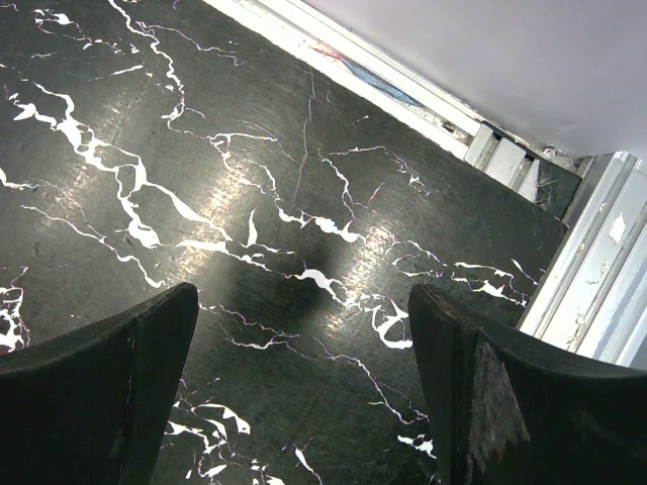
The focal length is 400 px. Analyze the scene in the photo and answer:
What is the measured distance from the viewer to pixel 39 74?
0.227 m

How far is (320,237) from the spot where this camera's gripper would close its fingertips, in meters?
0.105

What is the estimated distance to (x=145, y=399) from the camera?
0.102 metres

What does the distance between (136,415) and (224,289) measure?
15.0cm

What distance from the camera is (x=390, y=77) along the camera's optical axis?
27.6 cm

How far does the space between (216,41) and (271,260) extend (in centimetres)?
13.6

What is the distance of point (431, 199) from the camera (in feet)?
0.853

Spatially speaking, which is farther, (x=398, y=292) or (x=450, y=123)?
(x=450, y=123)

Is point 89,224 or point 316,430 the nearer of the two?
point 89,224

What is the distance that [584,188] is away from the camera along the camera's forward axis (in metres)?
0.287

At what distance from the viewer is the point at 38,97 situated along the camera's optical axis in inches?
8.96

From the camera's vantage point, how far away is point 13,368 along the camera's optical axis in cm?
6.7

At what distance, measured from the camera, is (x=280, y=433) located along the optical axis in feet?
0.836

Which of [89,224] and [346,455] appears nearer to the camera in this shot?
[89,224]

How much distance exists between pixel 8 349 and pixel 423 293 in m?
0.245

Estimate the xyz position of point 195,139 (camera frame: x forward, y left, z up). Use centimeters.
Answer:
(24.0, 7.8, 6.4)

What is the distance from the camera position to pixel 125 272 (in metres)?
0.238

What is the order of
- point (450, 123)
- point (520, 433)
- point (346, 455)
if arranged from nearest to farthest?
point (520, 433) < point (346, 455) < point (450, 123)

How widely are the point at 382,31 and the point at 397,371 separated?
226 millimetres

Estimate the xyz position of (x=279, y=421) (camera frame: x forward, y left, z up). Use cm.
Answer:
(25.4, 2.9, -11.3)

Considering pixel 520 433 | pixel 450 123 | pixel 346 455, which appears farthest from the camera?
pixel 450 123

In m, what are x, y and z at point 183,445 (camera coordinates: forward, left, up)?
(0.247, 0.088, -0.125)

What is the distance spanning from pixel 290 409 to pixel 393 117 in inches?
7.83

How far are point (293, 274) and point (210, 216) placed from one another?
0.062 meters

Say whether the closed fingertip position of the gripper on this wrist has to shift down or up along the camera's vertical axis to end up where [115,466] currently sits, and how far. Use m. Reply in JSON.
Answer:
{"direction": "down", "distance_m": 0.032}

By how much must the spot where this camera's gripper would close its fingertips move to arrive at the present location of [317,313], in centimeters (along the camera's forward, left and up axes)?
(10.5, -0.4, -2.6)

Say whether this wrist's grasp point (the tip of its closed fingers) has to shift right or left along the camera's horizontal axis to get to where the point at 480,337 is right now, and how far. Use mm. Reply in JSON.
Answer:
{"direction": "right", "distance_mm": 43}
